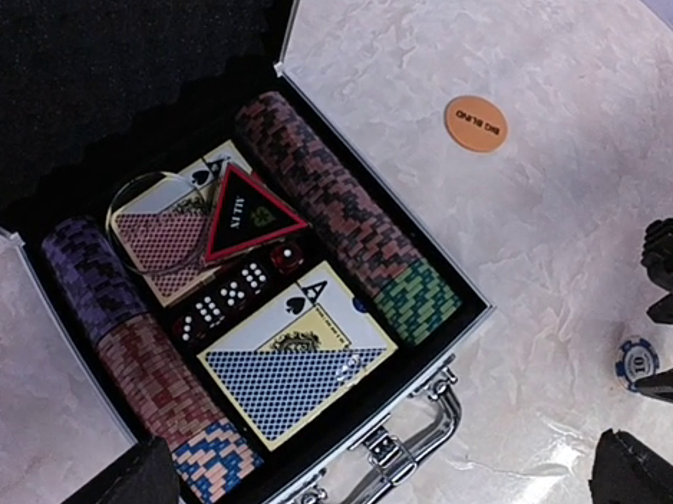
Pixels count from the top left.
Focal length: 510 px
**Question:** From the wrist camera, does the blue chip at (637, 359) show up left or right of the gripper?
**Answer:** right

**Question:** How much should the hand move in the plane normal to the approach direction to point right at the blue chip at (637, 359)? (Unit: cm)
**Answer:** right 18.7; down 14.3

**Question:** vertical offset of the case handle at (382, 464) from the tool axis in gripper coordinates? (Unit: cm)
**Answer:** down 14.2

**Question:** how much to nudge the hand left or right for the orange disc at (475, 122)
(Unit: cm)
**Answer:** right 7.5

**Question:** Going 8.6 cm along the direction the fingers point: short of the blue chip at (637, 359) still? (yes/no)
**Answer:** Yes.

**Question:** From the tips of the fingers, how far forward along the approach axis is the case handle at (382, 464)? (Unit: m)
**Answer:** 0.107

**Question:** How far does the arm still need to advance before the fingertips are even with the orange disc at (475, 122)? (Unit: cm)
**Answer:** 30.3

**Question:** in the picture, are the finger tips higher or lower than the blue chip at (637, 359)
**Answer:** Lower.

